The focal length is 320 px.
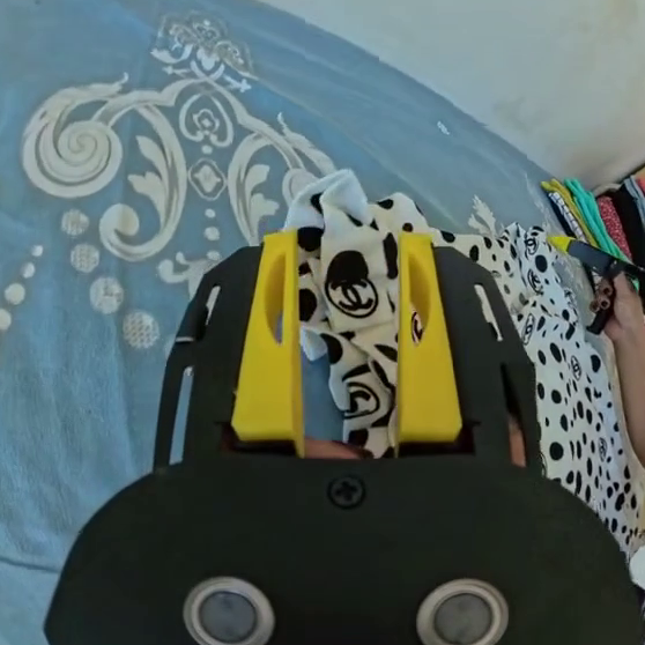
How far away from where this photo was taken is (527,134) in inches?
31.95

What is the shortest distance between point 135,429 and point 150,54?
317mm

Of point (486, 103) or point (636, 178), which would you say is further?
point (636, 178)

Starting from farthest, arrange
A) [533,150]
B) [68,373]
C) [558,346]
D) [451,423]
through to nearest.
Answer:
[533,150] > [558,346] > [68,373] > [451,423]

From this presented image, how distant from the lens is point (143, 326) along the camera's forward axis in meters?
0.17

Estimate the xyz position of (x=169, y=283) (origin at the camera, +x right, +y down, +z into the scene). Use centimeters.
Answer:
(-9.4, -2.0, 18.7)

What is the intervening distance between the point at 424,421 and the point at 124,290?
175mm

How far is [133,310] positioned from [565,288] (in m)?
0.79

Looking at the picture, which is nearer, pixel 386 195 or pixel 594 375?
pixel 386 195

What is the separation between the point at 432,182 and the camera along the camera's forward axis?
1.321 feet

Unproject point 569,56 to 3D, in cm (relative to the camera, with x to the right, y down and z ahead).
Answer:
(66.2, -66.7, 49.0)

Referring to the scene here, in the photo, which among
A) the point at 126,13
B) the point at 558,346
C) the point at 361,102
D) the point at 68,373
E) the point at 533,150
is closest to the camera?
the point at 68,373

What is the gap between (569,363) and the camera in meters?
0.45

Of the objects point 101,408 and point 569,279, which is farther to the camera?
point 569,279

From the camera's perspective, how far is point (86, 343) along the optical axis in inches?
5.98

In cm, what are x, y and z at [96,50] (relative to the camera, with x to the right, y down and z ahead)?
(-21.8, -22.8, 18.1)

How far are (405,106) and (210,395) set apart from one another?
0.55 meters

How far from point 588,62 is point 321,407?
1109mm

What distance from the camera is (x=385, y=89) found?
43.7 cm

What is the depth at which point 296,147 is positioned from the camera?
0.924 ft

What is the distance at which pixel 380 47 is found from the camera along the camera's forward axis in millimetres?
473

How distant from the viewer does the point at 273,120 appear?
27.5cm

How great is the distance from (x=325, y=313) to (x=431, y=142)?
0.40 m
